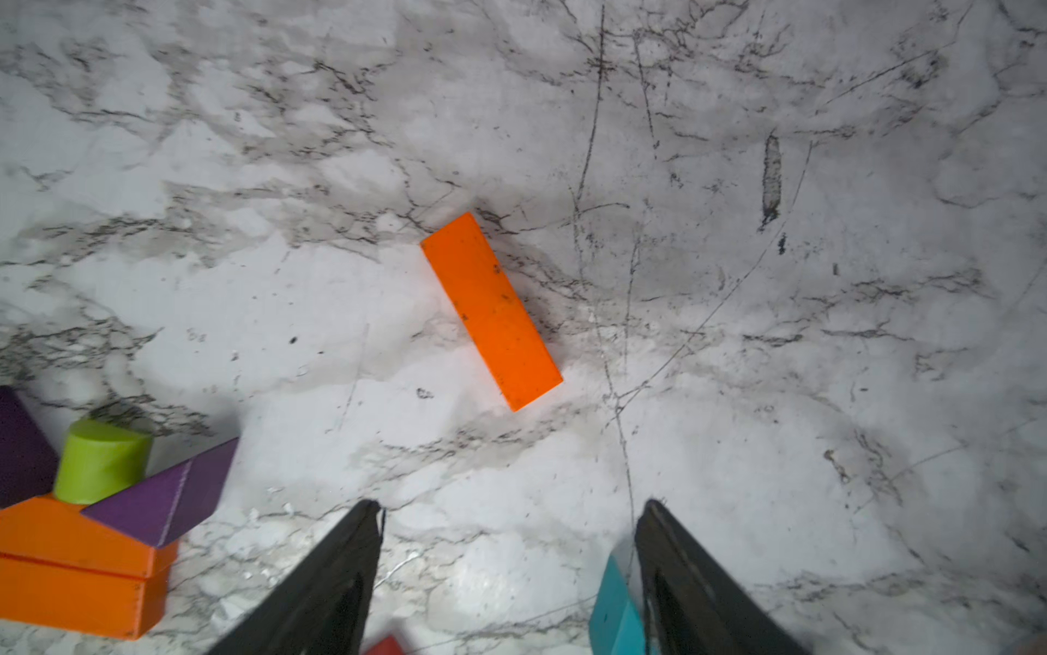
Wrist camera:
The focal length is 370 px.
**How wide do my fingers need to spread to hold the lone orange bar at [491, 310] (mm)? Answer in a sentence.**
Measured across, the lone orange bar at [491, 310] comes to 29 mm.

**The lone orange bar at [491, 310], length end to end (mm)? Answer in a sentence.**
At its longest, the lone orange bar at [491, 310] measures roughly 89 mm.

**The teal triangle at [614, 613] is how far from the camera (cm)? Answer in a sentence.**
From where the picture was taken, the teal triangle at [614, 613] is about 17 cm away.

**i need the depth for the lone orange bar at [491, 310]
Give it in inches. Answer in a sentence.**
From the viewpoint of this photo, the lone orange bar at [491, 310] is 7 in away.

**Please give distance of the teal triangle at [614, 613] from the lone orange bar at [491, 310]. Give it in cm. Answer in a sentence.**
distance from the teal triangle at [614, 613] to the lone orange bar at [491, 310] is roughly 14 cm

